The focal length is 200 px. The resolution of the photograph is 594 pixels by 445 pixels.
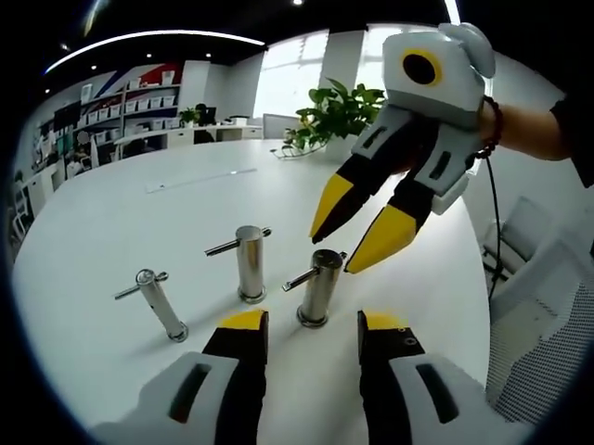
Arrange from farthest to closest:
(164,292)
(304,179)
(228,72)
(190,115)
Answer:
(228,72)
(190,115)
(304,179)
(164,292)

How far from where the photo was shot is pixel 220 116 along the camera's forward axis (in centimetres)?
476.8

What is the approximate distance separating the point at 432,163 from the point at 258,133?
358.6cm

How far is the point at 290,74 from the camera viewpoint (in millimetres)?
2923

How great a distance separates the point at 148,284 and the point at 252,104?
4.874 m

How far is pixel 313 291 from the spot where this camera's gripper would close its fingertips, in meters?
0.018

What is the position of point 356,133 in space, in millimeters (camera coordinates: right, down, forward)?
(180, -348, 667)

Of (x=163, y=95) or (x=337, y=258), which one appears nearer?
(x=337, y=258)

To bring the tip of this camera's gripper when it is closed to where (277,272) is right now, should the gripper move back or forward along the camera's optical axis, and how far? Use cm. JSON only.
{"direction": "forward", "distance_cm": 7.6}

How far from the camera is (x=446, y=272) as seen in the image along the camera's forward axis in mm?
229

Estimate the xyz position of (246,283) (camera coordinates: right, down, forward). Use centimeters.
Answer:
(-4.9, 4.5, 14.4)

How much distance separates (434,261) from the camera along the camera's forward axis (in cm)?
24.8

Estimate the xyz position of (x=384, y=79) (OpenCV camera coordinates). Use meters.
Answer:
(0.055, -0.106, 0.106)

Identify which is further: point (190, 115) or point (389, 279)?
point (190, 115)

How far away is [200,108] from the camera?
2.874 meters

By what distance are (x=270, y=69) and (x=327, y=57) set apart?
166.3 cm

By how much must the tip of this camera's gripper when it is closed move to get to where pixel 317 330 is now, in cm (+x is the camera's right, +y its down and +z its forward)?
(0.4, 2.5, 2.5)

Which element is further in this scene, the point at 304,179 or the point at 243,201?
the point at 304,179

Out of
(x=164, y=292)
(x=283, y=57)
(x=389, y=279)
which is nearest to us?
(x=164, y=292)

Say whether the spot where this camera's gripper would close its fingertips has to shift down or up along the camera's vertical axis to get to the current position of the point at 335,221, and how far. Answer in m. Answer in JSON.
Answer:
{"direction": "up", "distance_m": 0.061}

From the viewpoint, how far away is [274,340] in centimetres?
12.7

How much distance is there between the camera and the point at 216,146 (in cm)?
80.8

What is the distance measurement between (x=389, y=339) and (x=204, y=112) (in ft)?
13.424

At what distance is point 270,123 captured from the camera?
1.520m

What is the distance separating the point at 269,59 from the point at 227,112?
2043 mm

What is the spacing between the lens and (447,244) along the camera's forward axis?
0.305 metres

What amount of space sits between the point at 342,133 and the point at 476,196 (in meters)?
2.017
